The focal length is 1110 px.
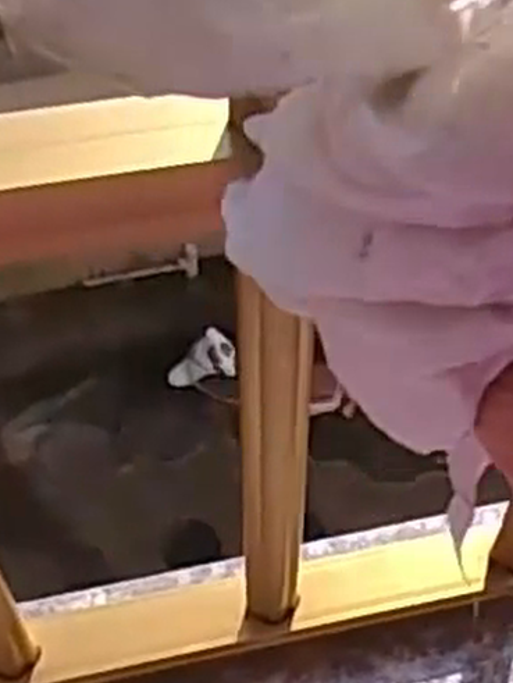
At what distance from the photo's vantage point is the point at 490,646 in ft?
1.79

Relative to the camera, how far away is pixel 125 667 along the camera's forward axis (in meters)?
0.52

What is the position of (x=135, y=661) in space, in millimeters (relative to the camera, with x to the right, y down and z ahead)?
(-58, 152, 523)

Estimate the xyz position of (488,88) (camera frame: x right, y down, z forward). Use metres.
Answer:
(0.039, -0.042, 0.187)

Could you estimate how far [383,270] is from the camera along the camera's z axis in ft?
0.69

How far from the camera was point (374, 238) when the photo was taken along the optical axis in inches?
8.20

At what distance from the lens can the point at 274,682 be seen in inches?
21.19

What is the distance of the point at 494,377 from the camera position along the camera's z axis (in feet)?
0.75

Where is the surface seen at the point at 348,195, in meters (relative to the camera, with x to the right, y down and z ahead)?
(0.017, -0.026, 0.205)

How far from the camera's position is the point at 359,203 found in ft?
0.67

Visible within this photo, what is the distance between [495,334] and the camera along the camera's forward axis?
21.7 centimetres

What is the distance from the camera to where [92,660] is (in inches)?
20.44
